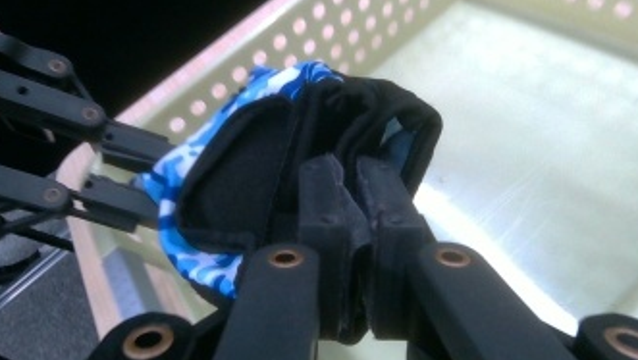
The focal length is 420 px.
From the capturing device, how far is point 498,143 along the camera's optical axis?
0.777 feet

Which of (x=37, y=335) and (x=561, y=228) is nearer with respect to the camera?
(x=561, y=228)

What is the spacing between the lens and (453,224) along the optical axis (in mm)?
223

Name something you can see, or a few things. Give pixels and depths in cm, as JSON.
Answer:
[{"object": "basket wall", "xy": [359, 10], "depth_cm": 26.2}]

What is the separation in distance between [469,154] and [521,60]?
0.243ft

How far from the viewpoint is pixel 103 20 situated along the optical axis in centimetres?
64.7

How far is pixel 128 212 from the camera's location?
154mm

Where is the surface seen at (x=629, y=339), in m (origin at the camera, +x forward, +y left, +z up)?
(0.059, -0.042, -0.022)

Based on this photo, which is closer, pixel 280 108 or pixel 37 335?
pixel 280 108

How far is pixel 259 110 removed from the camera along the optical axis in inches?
5.15

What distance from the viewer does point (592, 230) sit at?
20.0 cm

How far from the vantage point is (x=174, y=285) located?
19.4 cm

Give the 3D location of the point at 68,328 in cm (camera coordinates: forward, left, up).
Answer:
(111.9, 67.7, -40.1)

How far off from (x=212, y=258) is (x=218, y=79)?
148mm

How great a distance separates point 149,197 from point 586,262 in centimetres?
19.1

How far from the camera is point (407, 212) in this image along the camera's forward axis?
7.9 cm

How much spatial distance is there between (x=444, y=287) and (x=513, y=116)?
8.18 inches

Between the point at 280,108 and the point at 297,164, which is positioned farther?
the point at 280,108
